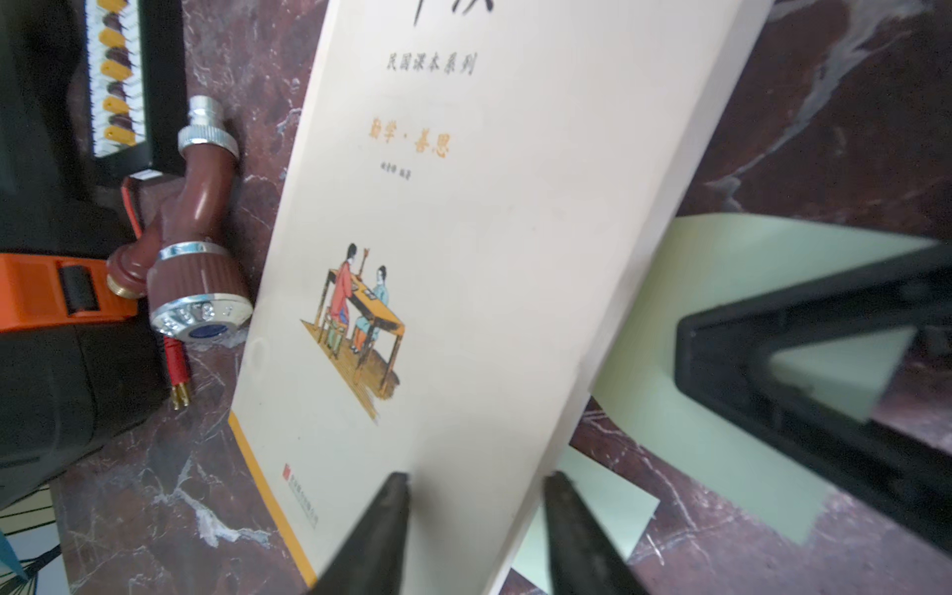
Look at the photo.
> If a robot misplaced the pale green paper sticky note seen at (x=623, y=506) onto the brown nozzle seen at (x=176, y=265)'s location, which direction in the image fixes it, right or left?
right
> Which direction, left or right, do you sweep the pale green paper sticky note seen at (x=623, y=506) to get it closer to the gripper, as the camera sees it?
left
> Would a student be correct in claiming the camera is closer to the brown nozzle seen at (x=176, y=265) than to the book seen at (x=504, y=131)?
no
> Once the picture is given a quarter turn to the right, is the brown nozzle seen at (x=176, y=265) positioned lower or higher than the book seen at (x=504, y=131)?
higher
